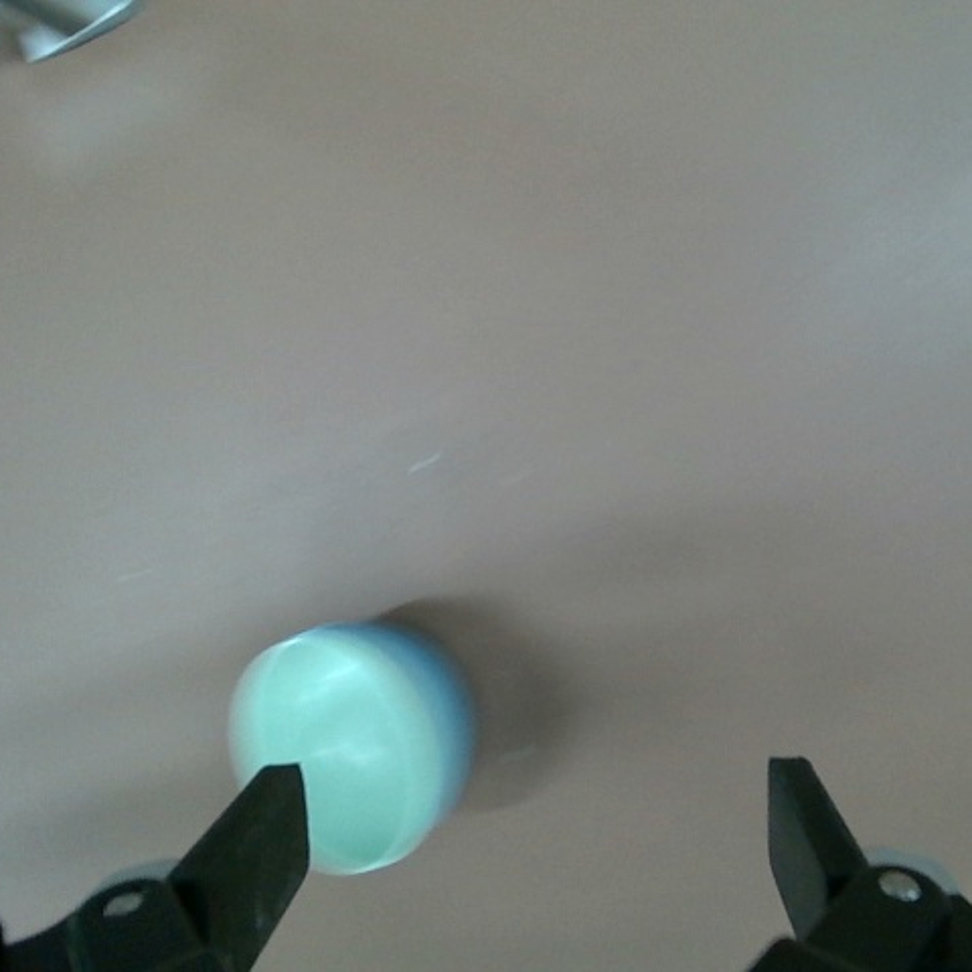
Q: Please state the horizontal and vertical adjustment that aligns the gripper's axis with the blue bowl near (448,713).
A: Left: 6.6 centimetres, down: 9.8 centimetres
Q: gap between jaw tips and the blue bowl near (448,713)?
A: Roughly 29.2 centimetres
